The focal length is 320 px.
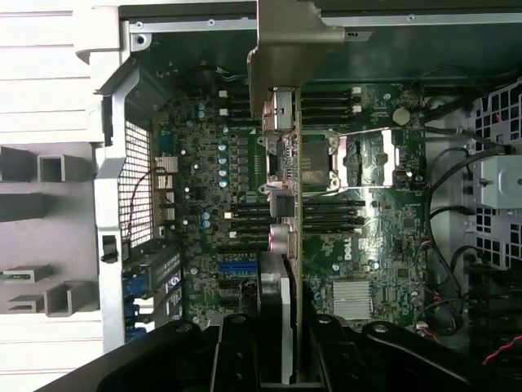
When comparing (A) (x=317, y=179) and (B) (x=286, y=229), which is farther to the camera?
(A) (x=317, y=179)

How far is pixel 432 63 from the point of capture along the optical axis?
31.6 centimetres

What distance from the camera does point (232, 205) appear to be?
1.170 feet

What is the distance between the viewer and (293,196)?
0.132 meters

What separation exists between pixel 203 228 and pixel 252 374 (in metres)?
0.305

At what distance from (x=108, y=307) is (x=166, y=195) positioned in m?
0.154

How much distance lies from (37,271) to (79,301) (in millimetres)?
62

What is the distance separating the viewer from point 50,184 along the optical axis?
0.389m

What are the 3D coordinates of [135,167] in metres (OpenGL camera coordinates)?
(-0.114, 0.029, -0.293)

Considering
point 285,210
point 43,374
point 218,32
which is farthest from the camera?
point 43,374

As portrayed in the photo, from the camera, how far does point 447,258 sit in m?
0.384

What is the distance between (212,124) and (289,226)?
256mm

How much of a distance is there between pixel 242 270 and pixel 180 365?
0.918 feet

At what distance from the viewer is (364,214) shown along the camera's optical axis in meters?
0.370

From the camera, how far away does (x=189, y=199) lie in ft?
1.214

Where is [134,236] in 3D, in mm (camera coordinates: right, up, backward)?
(-113, -33, -288)

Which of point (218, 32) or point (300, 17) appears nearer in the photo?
point (300, 17)

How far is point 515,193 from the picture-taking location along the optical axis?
0.289 meters

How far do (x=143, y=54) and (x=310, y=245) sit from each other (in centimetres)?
25.6

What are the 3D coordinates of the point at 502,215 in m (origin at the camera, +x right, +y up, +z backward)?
(0.257, -0.017, -0.337)

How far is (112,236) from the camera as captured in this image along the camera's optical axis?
0.223 m

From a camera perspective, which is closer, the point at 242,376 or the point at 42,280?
the point at 242,376

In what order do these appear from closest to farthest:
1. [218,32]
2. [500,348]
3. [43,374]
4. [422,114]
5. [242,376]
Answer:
[242,376], [218,32], [500,348], [422,114], [43,374]
